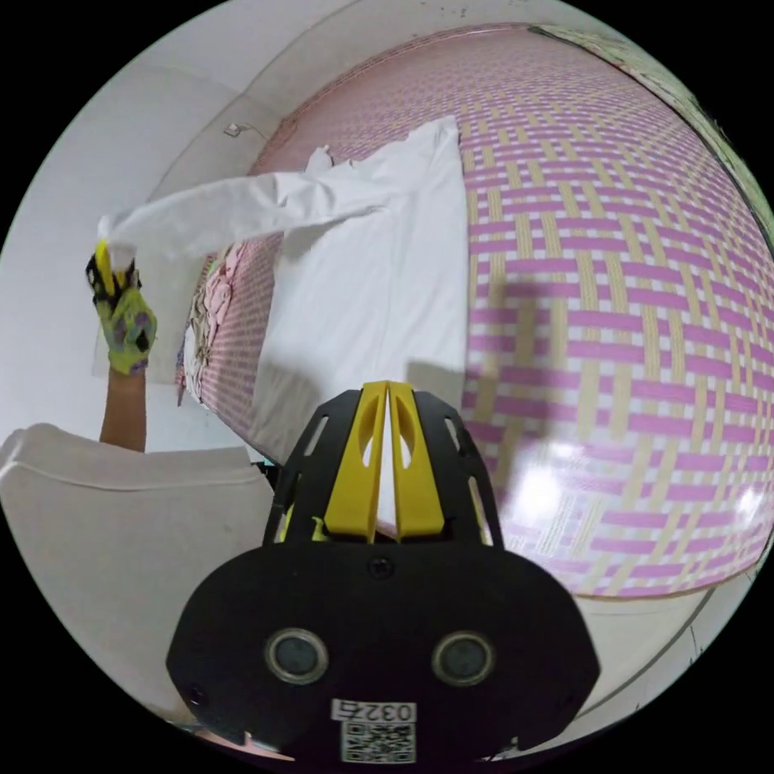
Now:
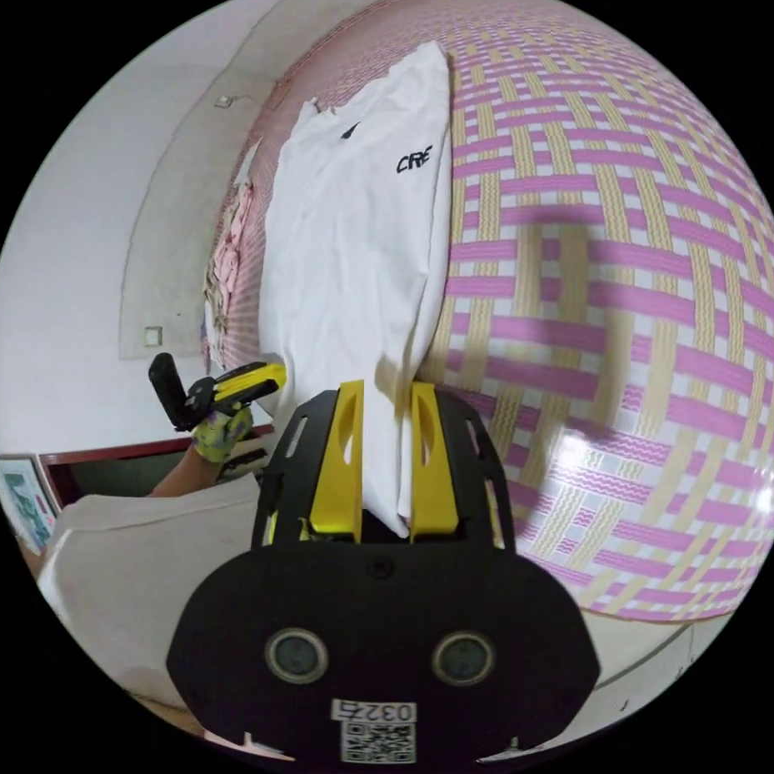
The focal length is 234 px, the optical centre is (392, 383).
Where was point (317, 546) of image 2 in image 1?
on the gripper
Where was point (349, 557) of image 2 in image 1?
on the gripper
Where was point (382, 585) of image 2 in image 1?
on the gripper
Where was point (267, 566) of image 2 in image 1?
on the gripper
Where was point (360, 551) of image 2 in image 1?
on the gripper
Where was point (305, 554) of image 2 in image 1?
on the gripper
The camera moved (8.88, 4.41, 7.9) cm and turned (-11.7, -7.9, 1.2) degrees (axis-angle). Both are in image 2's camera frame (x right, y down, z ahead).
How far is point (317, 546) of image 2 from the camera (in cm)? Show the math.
Same point in image 1: it moves with the camera, so can't triangulate
Depth by eye ≈ 4.7 cm
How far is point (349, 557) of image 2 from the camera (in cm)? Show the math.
Same point in image 1: it moves with the camera, so can't triangulate
Depth by eye ≈ 4.5 cm
